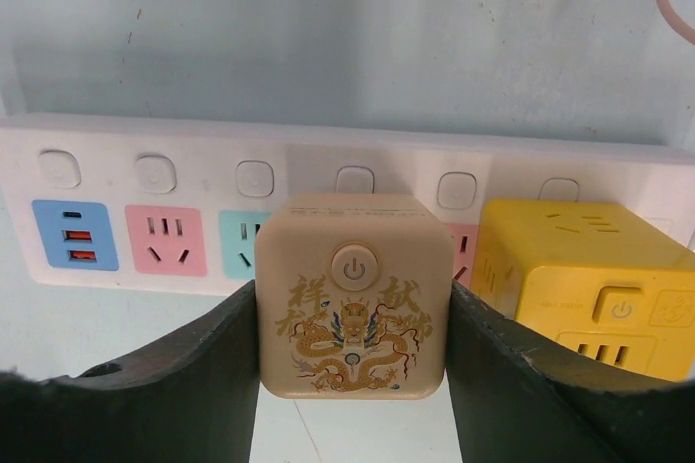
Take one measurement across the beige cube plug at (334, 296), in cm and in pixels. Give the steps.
Physical span ≈ 5.4 cm
Opposite edges: (257, 296), (449, 296)
Span in the image = 449 - 257 = 192 px
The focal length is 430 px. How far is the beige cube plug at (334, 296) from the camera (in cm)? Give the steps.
Depth = focal length * physical span / span in the image = 430 * 5.4 / 192 = 12.1 cm
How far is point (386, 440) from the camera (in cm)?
27.8
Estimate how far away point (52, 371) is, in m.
0.267
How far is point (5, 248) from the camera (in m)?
0.232
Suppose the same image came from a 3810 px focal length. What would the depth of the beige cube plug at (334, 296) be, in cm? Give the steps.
Depth = focal length * physical span / span in the image = 3810 * 5.4 / 192 = 107.2 cm
